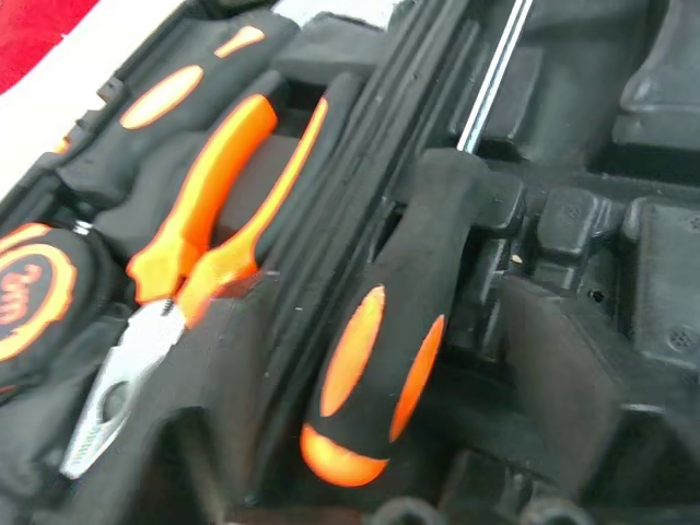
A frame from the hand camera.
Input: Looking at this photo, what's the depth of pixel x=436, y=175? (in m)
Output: about 0.114 m
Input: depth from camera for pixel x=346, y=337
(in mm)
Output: about 96 mm
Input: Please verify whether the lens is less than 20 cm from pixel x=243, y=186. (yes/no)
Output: yes
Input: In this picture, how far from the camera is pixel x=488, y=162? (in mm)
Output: about 138 mm
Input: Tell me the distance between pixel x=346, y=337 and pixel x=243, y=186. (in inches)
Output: about 3.0 in
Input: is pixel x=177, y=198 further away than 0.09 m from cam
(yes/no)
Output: yes
